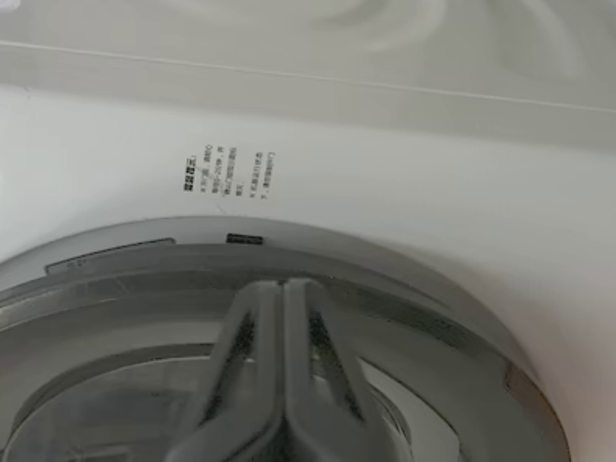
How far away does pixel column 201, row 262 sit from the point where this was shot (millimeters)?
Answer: It's 407 mm away.
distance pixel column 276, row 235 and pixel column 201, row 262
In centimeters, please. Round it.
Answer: ~4 cm
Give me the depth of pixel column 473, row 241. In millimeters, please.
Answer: Roughly 435 mm from the viewpoint.
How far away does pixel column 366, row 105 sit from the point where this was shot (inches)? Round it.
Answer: That's 17 in.
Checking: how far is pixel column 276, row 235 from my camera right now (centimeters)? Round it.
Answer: Maybe 42 cm.
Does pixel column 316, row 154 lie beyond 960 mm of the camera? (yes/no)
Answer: No
